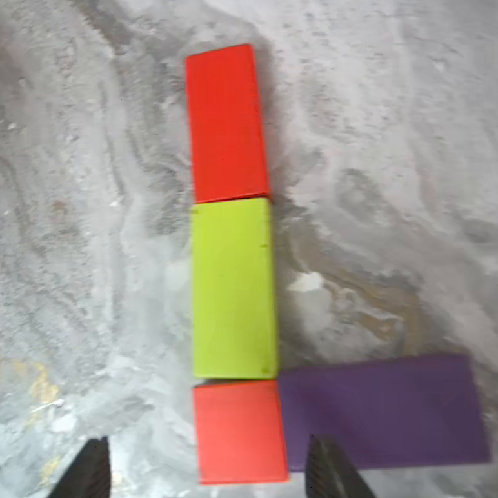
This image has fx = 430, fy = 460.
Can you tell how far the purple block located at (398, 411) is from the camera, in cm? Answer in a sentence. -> The purple block located at (398, 411) has a depth from the camera of 13.7 cm.
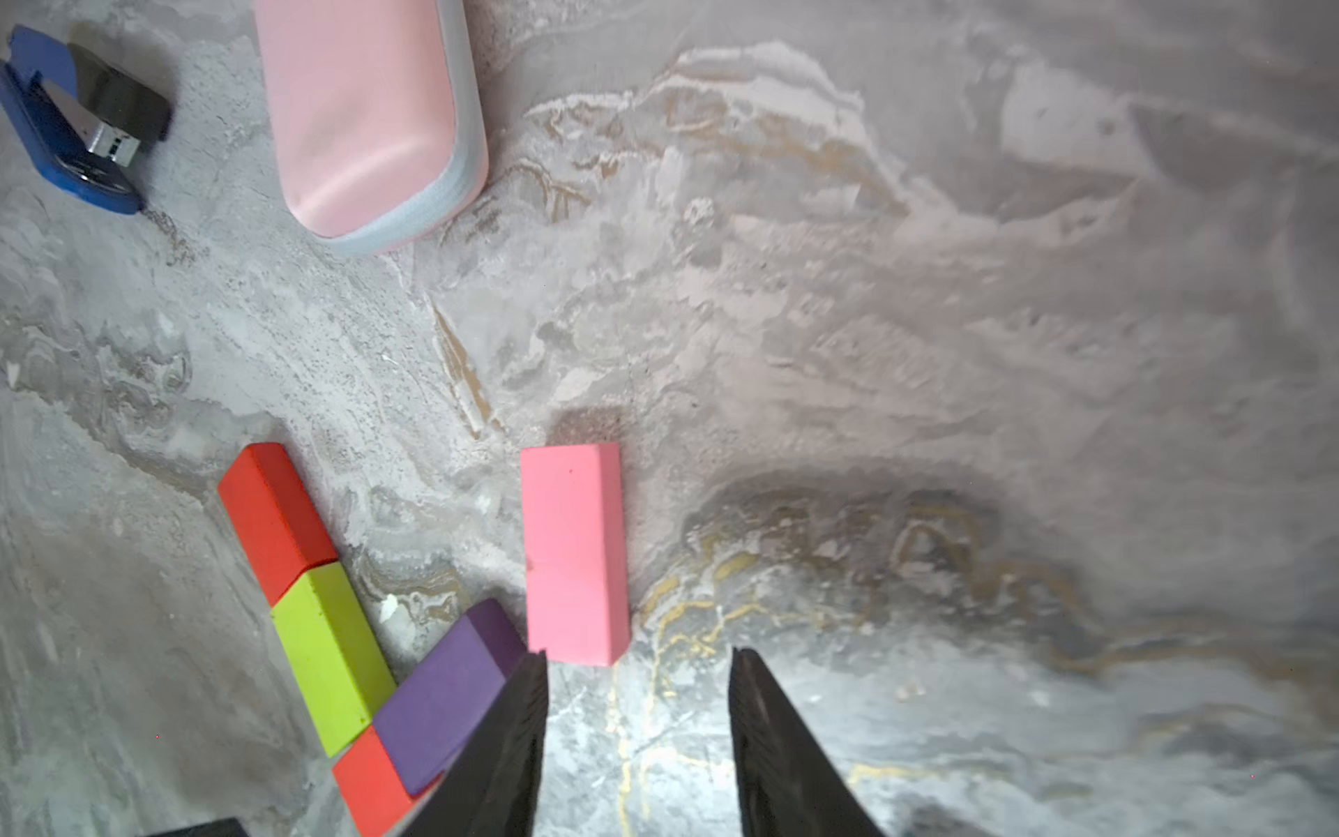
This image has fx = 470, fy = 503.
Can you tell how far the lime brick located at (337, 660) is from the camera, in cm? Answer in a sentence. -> The lime brick located at (337, 660) has a depth from the camera of 17.9 cm.
